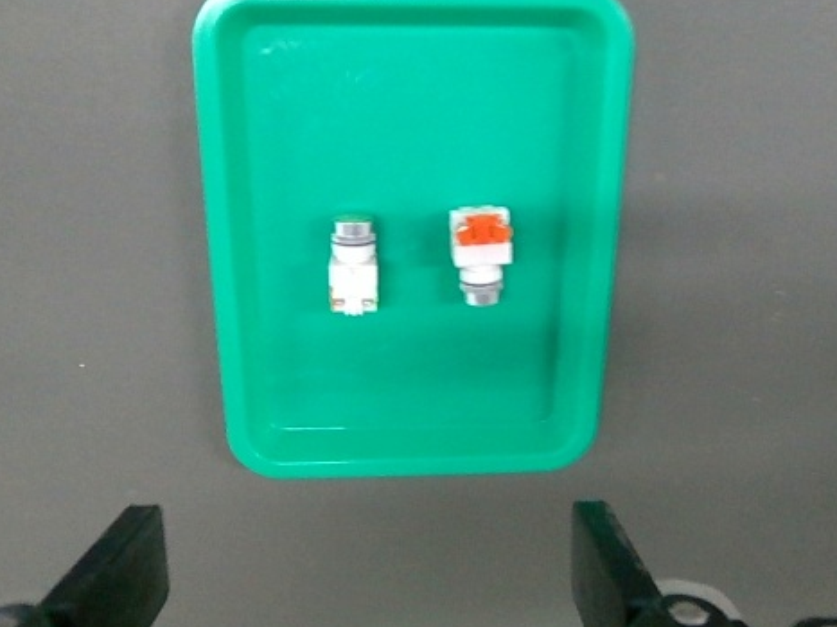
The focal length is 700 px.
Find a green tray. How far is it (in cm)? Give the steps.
Location: (399, 103)
Edge pixels: (209, 229), (616, 229)
Span in pixels = 616 − 209 = 407 px
True span ≈ 26.5 cm
Depth = focal length × true span ÷ span in pixels = 700 × 26.5 ÷ 407 = 45.6 cm
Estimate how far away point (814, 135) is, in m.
0.475
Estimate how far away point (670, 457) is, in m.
0.548
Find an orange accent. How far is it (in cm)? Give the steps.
Location: (484, 229)
Edge pixels: (458, 229), (511, 229)
Span in pixels = 511 − 458 = 53 px
True span ≈ 3.4 cm
Depth = focal length × true span ÷ span in pixels = 700 × 3.4 ÷ 53 = 44.9 cm
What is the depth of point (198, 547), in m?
0.549
